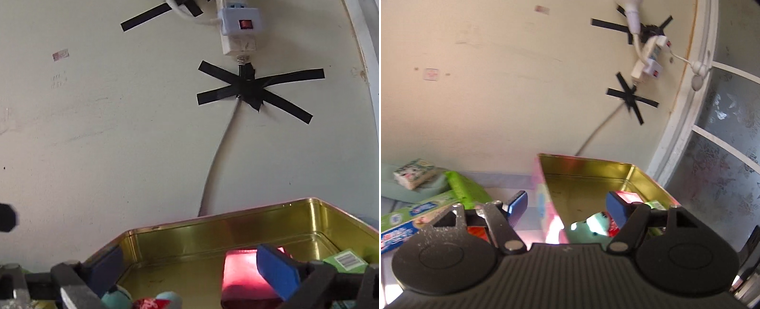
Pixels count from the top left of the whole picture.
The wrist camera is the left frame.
Operator: Looking at this photo, what's the depth of the green box @ (346, 260)?
Robot: About 218mm
Operator: From this vantage point, how far off is the red packet @ (241, 275)?
Robot: About 220mm
Operator: what is distance of the taped power strip @ (237, 22) to the camera
Robot: About 362mm
Operator: Tell me how far it is between the taped power strip @ (237, 22) and the red packet @ (241, 275).
Robot: About 329mm
Operator: What's the z-distance of the tin @ (223, 229) from the camera?
Robot: About 395mm
Operator: From the green box @ (346, 260), how far is the surface at (289, 63)?
Robot: About 334mm
Operator: Looking at this photo, what's the depth of the surface at (171, 263)?
Robot: About 393mm
Operator: How far apart are the tin @ (223, 229) and the surface at (257, 123) in real space, point to point?
Robot: About 174mm
